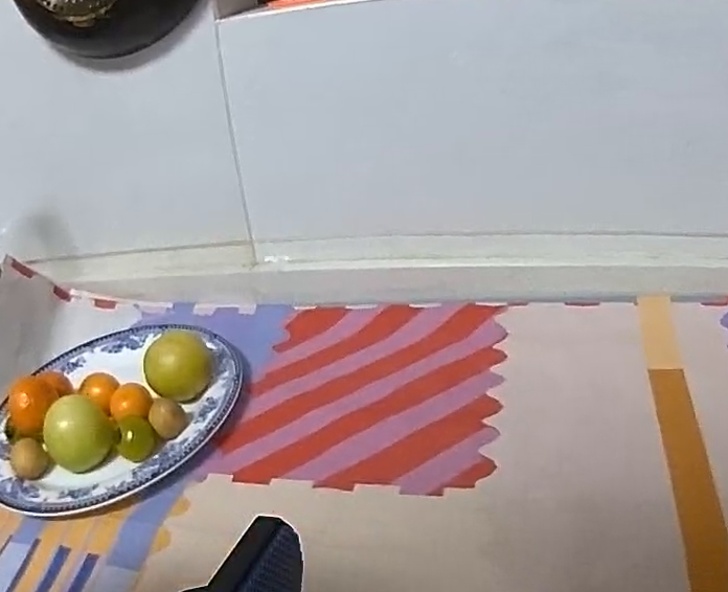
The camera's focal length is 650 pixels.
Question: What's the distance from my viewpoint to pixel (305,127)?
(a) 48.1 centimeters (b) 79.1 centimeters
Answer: (a)

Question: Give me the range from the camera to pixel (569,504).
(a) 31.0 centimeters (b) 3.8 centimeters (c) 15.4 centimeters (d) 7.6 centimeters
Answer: (a)

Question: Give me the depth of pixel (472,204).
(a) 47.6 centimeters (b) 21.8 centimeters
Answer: (a)

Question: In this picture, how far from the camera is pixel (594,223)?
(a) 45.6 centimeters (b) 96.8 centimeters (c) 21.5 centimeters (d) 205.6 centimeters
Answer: (a)

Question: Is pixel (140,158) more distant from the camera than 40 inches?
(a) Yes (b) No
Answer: (b)

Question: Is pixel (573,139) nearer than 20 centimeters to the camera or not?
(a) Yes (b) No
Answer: (b)

